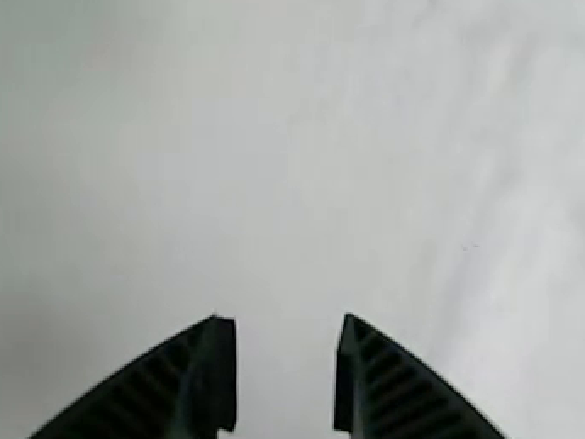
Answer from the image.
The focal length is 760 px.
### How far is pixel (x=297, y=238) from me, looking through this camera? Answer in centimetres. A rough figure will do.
Estimated at 21 cm.

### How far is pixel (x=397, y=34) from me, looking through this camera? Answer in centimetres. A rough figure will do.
Estimated at 20 cm.

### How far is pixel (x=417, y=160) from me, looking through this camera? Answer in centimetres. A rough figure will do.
Estimated at 20 cm.

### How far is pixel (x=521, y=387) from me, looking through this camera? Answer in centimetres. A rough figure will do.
Estimated at 21 cm.

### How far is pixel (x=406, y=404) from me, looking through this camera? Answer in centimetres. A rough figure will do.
Estimated at 11 cm.

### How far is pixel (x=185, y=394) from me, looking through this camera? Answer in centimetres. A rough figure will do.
Estimated at 11 cm.

